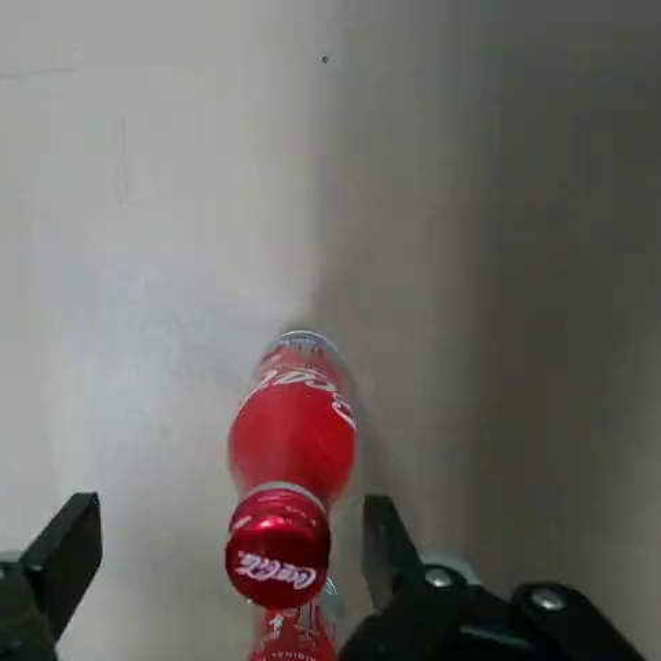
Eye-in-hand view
For avoiding the slim red bottle at 292,433, which lateral direction is correct for the gripper?

left

Relative to the photo, should the slim red bottle at 292,433 be pushed down or up so it arrives at the cap at 277,554?

down

Quick question: if the gripper goes left, does it move toward the cap at 277,554? Yes or no?

no

